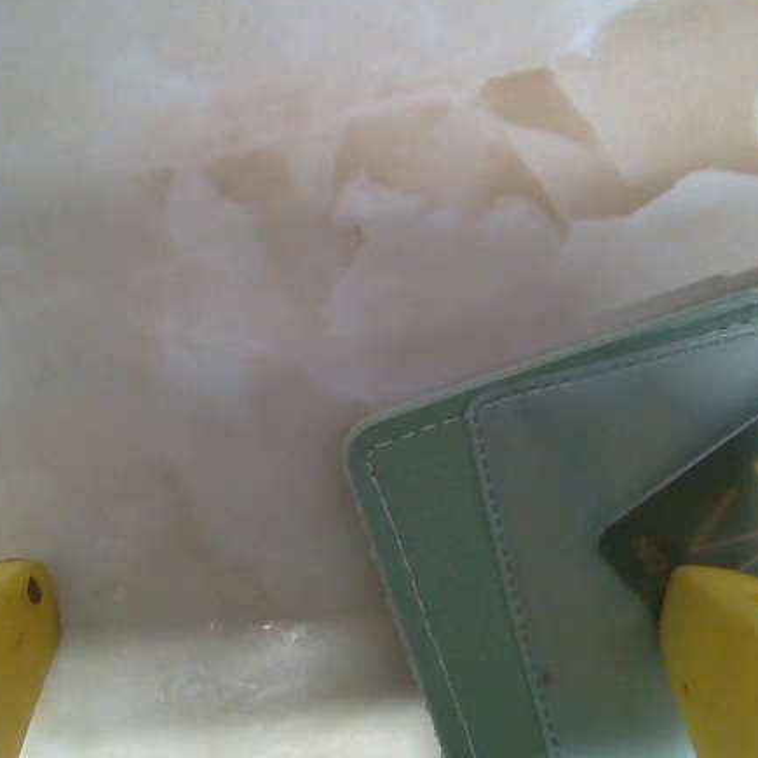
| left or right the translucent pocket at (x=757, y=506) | right |
